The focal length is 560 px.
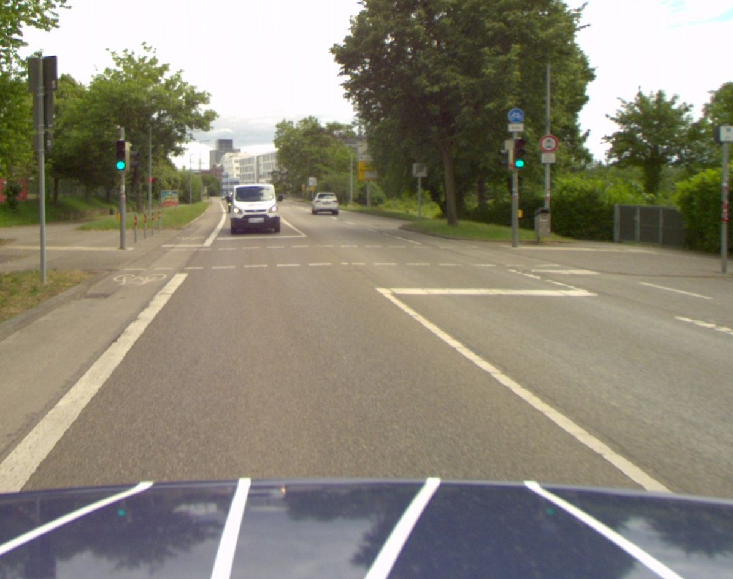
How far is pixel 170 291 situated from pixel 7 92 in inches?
343

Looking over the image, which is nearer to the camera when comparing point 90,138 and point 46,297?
point 46,297

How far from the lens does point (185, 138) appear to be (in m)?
35.5

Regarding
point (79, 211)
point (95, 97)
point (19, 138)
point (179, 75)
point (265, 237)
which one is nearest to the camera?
point (19, 138)

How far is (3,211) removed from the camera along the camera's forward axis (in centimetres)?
2860

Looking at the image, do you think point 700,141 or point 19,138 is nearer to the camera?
point 19,138

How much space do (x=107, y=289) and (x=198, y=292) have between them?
1756 mm

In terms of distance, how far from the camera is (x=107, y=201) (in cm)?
5185

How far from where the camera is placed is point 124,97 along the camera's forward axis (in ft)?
92.3

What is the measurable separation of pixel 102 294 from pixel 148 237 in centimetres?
1158

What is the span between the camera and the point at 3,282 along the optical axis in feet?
30.4

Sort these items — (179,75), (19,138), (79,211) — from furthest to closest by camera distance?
(79,211)
(179,75)
(19,138)

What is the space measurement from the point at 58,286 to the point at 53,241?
996cm

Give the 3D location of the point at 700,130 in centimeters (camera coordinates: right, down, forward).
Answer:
(2618, -1356, 5182)

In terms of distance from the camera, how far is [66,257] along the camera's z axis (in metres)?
13.2

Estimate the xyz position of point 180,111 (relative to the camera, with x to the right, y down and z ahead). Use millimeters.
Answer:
(-11969, -10981, 32165)

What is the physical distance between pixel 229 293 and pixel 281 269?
2843mm

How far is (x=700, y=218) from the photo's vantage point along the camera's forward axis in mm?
20417

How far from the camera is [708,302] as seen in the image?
10333 mm

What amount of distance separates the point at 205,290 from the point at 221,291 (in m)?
0.42

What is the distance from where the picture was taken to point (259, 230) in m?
23.3

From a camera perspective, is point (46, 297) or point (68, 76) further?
point (68, 76)

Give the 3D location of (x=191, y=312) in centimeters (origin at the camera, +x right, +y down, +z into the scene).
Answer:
(-264, 35, 785)
